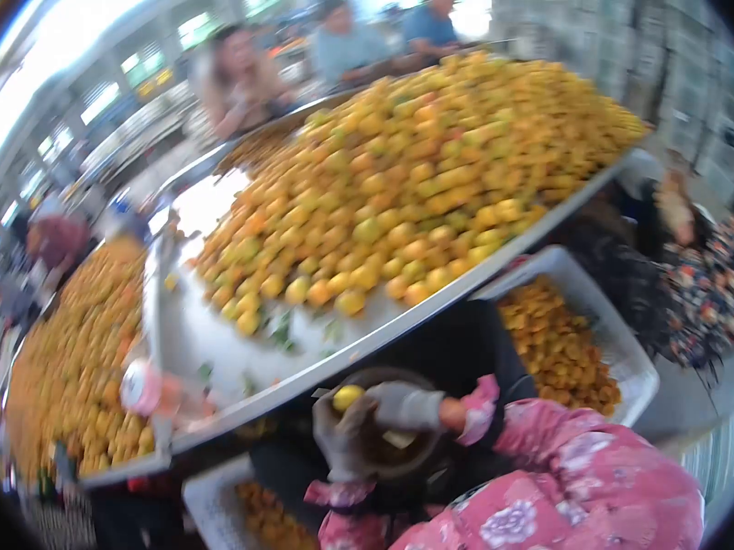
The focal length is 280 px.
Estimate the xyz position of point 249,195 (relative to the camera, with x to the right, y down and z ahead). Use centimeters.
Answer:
(-29.7, -20.1, 64.8)

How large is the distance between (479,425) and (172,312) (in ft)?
2.247

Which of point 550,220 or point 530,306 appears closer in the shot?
point 550,220

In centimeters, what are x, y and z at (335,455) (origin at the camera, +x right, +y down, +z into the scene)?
(-4.4, 24.5, 32.1)

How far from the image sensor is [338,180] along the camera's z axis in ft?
1.924

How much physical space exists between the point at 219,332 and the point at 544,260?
2.643 feet

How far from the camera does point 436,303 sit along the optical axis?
43.4 cm

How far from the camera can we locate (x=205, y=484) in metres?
0.500

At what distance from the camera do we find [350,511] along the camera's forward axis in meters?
0.285

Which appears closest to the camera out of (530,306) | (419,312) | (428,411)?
(428,411)

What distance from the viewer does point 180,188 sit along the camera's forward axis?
0.934 meters

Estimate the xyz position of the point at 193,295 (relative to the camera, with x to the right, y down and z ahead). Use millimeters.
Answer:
(-406, 49, 568)

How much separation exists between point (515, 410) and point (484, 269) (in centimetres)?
23.6

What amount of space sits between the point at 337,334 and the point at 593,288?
69.3 centimetres

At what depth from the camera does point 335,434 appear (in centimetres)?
32.6

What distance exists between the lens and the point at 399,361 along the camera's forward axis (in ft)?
2.411

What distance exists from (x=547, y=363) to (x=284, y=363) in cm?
62.3

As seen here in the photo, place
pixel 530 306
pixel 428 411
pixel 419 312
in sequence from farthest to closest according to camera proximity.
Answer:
pixel 530 306
pixel 419 312
pixel 428 411

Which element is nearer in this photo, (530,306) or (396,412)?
(396,412)

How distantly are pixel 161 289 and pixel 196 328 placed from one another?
0.533 feet

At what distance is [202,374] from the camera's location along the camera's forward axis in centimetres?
47.0

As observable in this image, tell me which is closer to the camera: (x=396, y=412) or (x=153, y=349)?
(x=396, y=412)

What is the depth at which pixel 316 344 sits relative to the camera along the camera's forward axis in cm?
48.5
